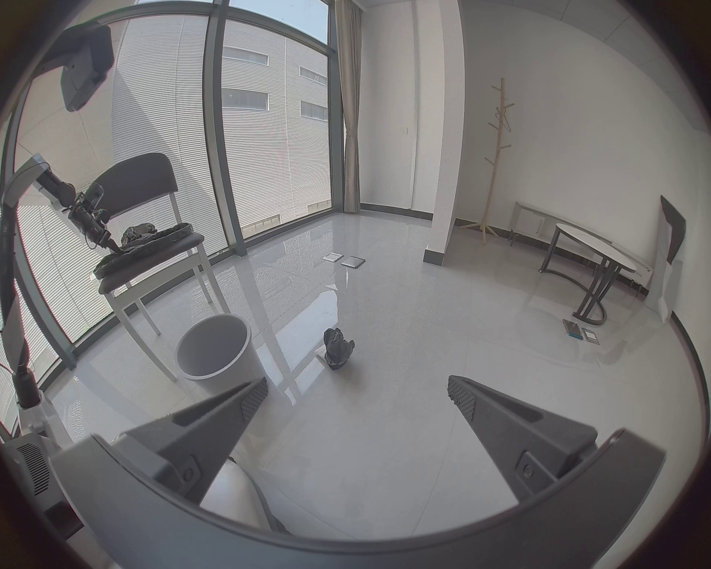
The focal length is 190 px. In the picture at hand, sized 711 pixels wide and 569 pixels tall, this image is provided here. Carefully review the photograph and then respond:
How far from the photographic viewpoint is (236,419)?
0.06m

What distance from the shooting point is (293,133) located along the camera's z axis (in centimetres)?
159.2

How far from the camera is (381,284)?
3.495 ft

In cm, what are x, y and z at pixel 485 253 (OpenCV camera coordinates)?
(114.2, -28.0, 145.7)

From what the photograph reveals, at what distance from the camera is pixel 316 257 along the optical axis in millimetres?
1345

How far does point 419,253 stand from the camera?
55.44 inches

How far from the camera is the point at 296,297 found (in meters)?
0.97

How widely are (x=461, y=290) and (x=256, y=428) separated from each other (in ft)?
3.71

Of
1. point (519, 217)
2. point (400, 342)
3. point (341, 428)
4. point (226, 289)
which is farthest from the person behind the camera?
point (519, 217)

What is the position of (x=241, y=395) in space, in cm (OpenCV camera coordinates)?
(-4.9, 4.8, 6.9)

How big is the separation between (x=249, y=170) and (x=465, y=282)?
186.2 centimetres

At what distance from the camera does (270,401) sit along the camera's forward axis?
0.53 metres

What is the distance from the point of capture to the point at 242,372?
418mm

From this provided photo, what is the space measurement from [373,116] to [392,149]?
19.57 inches

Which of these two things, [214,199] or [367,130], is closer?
[214,199]

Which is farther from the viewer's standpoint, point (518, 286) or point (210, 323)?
point (518, 286)

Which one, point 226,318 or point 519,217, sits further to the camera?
point 519,217

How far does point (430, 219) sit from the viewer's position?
2247mm

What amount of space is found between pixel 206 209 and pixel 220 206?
11.1cm

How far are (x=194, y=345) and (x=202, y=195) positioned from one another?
1.25m

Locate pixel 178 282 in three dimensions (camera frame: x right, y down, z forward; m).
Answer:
(-1.246, -0.024, 1.069)

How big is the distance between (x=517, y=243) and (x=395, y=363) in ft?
7.01

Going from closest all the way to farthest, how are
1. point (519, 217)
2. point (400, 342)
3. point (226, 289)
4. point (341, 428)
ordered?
point (341, 428) < point (400, 342) < point (226, 289) < point (519, 217)
